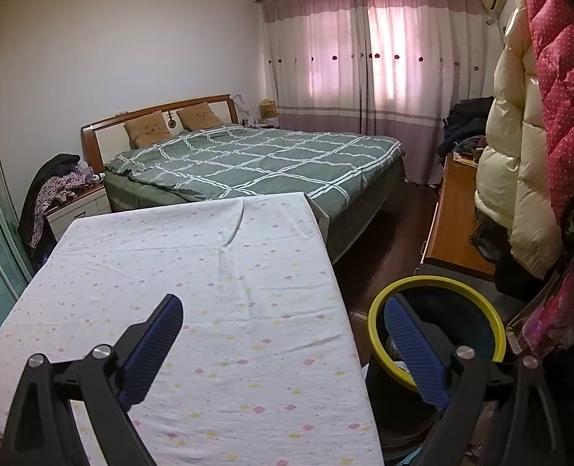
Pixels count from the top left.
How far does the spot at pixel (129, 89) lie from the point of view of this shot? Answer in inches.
Around 79.8 in.
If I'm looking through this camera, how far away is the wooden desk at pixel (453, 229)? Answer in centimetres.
Around 79.8 cm.
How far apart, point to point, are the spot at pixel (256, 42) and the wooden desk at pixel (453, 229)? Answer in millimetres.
Around 3707 mm.
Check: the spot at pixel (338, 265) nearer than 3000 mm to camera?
Yes.
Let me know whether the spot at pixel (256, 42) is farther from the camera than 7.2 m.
No.
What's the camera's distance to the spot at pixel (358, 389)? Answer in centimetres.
Around 22.4 cm.
